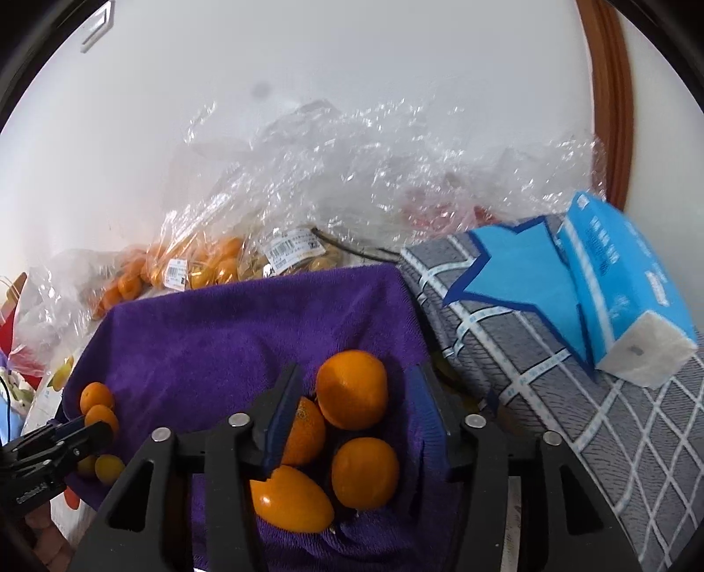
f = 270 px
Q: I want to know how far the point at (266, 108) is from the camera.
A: About 26.0 centimetres.
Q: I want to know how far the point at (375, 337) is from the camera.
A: About 17.7 centimetres.
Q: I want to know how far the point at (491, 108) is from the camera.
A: About 25.7 centimetres.
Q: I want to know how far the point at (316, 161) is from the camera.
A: About 27.4 centimetres.
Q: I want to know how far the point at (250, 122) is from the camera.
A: About 26.8 centimetres.
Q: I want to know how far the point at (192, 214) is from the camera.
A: About 30.3 centimetres.
